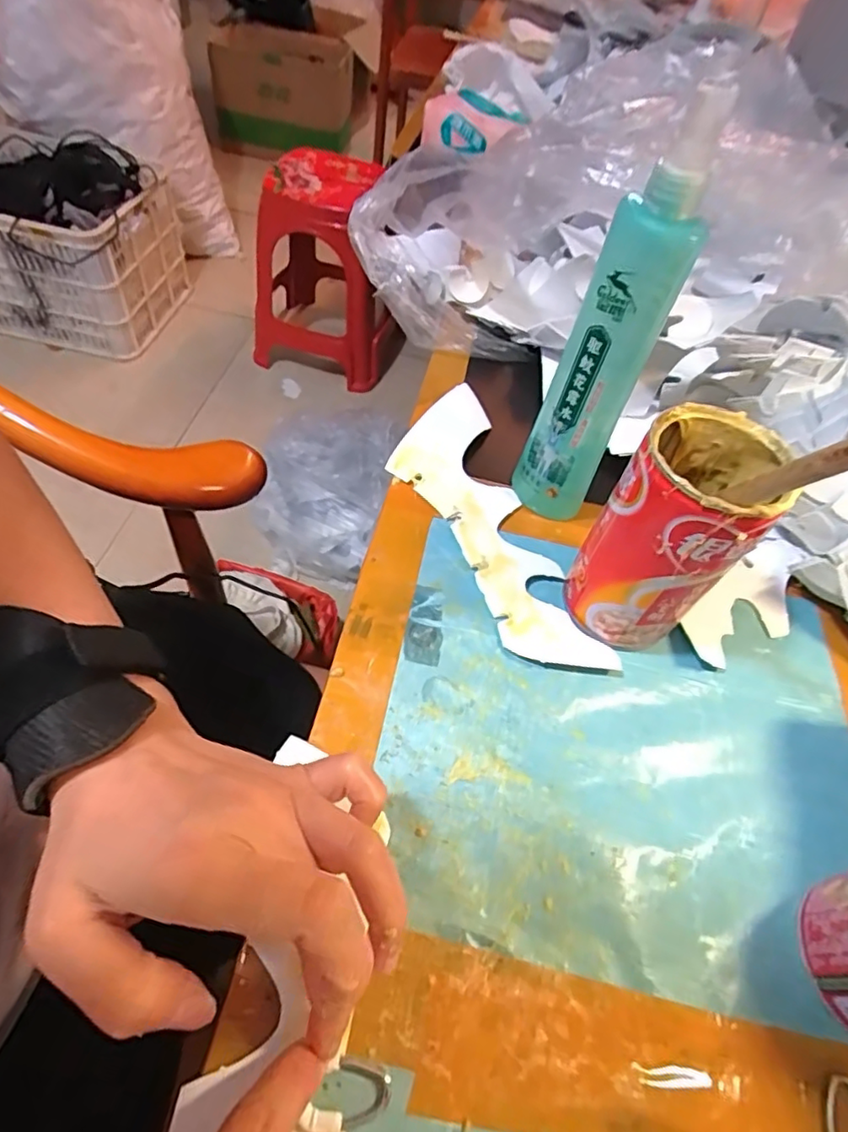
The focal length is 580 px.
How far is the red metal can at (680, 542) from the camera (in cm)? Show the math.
Opposite edges: (747, 418), (611, 647)
Actual size ~ 13.3 cm
Size in pixels = sqrt((747 - 611)**2 + (647 - 418)**2) = 266 px
Depth = focal length * actual size / size in pixels = 580 * 13.3 / 266 = 29.0 cm
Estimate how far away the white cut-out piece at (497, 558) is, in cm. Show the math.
Opposite edges: (449, 389), (604, 673)
Actual size ~ 20.0 cm
Size in pixels = sqrt((604 - 449)**2 + (673 - 389)**2) = 324 px
Depth = focal length * actual size / size in pixels = 580 * 20.0 / 324 = 35.8 cm
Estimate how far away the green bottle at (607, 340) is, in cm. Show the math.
Opposite edges: (682, 171), (543, 517)
Actual size ~ 19.6 cm
Size in pixels = sqrt((682 - 543)**2 + (517 - 171)**2) = 373 px
Depth = focal length * actual size / size in pixels = 580 * 19.6 / 373 = 30.5 cm
